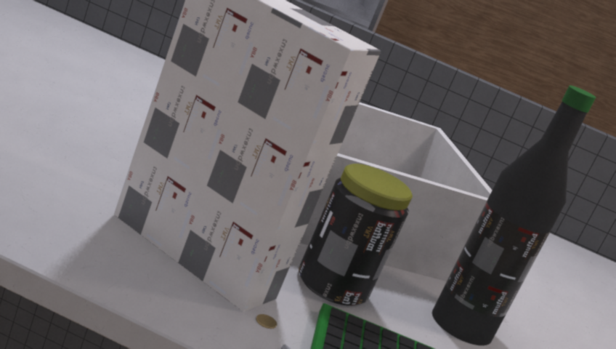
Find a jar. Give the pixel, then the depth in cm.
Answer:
(355, 235), 91.5 cm

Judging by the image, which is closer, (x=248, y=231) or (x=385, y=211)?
(x=248, y=231)

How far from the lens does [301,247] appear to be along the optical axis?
1047mm

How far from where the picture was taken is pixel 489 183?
1462 mm

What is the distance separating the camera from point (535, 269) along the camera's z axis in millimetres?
1279

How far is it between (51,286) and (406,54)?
0.813m

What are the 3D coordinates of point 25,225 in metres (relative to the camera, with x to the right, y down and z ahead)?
(-0.276, 0.050, 0.855)

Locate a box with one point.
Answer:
(242, 140)

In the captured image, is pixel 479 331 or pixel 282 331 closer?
pixel 282 331

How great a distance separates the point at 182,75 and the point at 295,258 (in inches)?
10.43

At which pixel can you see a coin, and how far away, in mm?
[266, 321], 857 mm

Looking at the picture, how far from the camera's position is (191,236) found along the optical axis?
0.887m

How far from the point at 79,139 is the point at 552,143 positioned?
567 millimetres

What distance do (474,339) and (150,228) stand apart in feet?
1.247

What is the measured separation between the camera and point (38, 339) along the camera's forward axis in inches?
69.05

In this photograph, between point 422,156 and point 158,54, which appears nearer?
point 422,156

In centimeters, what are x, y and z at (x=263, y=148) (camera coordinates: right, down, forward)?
(-4.2, -2.4, 82.8)

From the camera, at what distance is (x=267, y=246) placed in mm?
837

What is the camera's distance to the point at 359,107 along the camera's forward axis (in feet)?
4.163

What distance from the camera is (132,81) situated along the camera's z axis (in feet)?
4.465

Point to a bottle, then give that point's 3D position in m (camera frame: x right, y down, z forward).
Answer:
(511, 230), at (0.218, 0.059, 0.936)
